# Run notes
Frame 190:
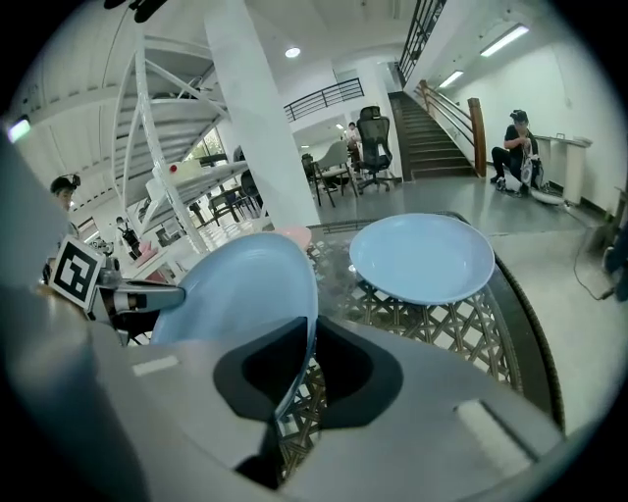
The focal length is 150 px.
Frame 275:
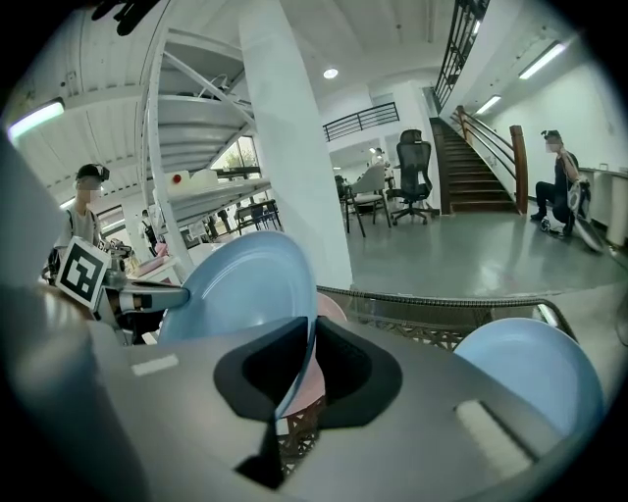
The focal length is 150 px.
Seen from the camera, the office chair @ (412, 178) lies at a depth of 1.52 metres.
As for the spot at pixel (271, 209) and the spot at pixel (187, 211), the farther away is the spot at pixel (271, 209).
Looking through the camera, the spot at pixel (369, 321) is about 0.24 metres away.
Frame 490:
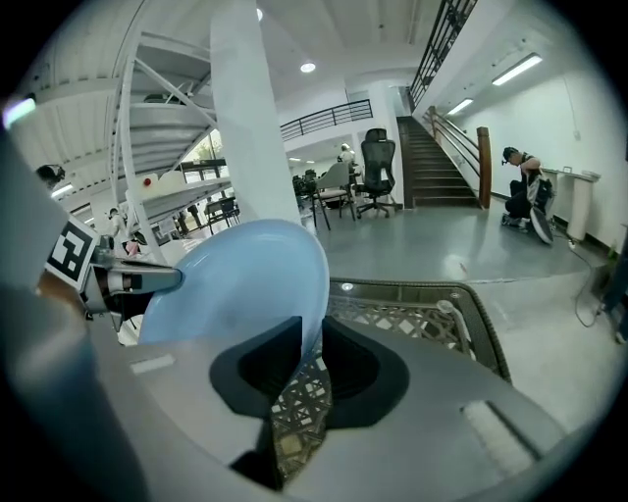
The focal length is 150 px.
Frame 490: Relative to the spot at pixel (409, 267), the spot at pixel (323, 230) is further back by 1.01 metres.
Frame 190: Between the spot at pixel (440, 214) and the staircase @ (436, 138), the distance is 3.56 metres.
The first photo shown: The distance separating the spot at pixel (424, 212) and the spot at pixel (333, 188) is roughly 2.20 metres.
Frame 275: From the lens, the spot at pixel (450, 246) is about 1.02 metres away.
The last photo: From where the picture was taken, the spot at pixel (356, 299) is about 0.29 metres away.
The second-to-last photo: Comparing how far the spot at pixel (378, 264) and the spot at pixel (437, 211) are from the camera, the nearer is the spot at pixel (378, 264).
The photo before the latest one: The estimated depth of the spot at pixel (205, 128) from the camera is 0.60 metres.
